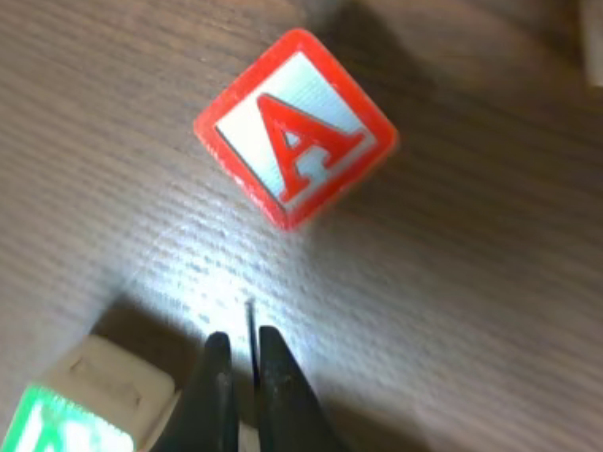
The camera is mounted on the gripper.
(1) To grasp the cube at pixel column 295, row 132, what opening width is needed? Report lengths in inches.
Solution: ~1.2 in
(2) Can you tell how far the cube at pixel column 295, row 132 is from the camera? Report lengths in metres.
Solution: ~0.101 m
